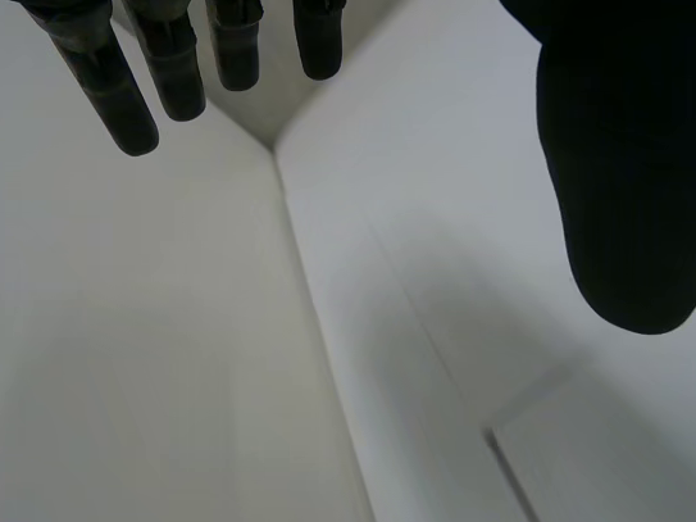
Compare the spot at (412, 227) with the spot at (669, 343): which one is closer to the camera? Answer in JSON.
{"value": "spot at (669, 343)"}
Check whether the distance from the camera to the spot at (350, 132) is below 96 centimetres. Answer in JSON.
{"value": true}
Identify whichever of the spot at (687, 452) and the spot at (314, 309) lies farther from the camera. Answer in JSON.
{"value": "spot at (314, 309)"}
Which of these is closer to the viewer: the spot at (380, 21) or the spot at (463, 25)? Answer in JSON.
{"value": "spot at (463, 25)"}
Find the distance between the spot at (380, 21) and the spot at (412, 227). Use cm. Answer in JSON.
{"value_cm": 34.6}
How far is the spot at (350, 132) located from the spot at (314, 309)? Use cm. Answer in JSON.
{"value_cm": 20.9}
